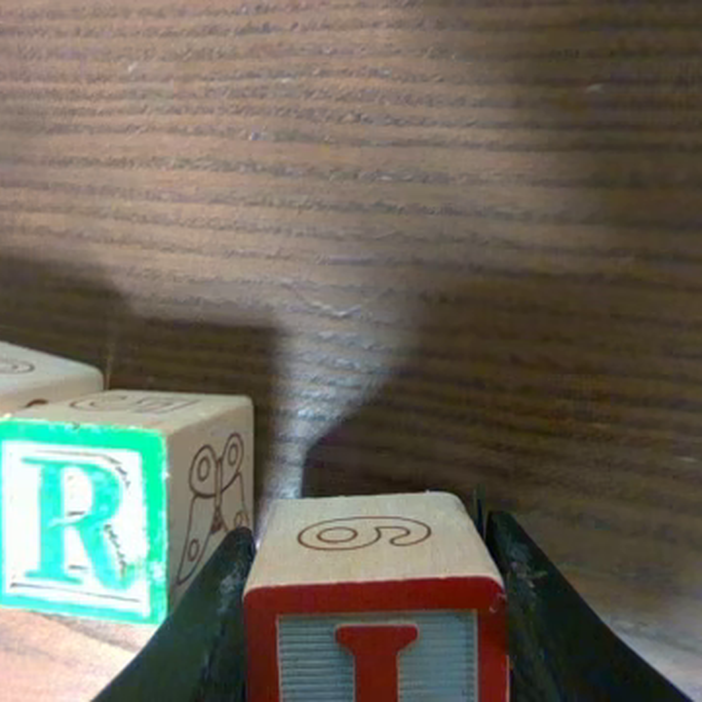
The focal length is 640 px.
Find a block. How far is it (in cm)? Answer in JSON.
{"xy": [375, 624], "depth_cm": 7.1}
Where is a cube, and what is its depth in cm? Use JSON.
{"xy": [119, 465], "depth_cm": 8.5}
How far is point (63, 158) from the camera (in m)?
0.118
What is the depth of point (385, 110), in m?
0.103
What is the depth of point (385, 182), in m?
0.104
